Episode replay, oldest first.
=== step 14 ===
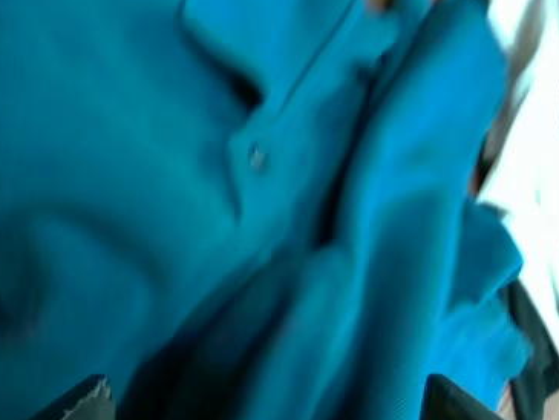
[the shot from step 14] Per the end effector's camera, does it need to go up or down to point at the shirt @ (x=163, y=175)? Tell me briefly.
It's up.
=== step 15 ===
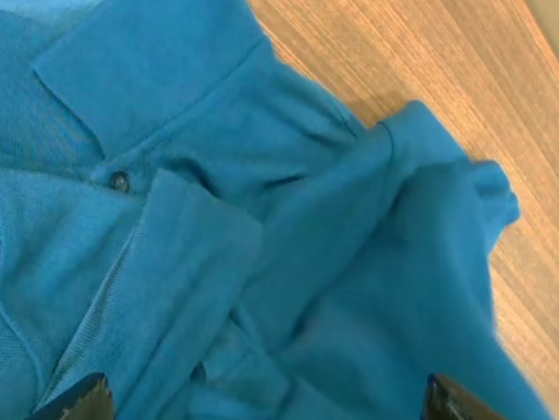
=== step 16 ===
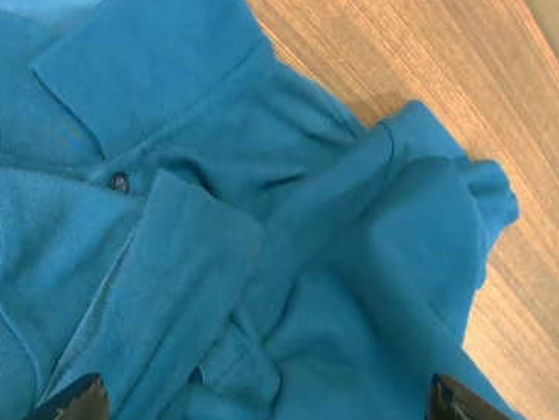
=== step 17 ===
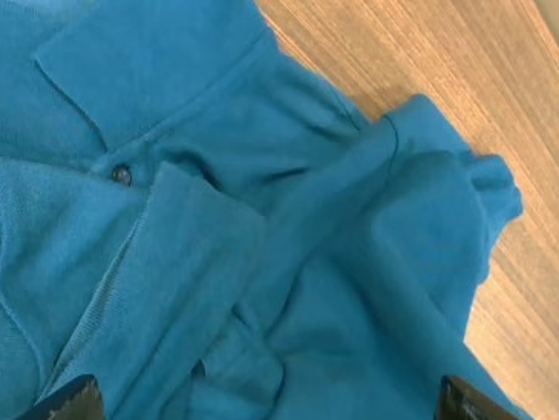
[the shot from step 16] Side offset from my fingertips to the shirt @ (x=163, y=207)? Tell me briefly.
5.2 cm left.
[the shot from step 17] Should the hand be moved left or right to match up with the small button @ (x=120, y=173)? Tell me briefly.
Pretty sure it's left.
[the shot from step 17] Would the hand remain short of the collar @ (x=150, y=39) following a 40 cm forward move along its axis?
Nope
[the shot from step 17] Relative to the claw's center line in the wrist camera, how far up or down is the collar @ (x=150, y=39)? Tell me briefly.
It's 4.5 cm up.
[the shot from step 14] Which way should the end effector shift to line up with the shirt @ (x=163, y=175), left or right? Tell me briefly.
Left for the shirt @ (x=163, y=175).
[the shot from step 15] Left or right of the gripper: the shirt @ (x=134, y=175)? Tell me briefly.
That's left.
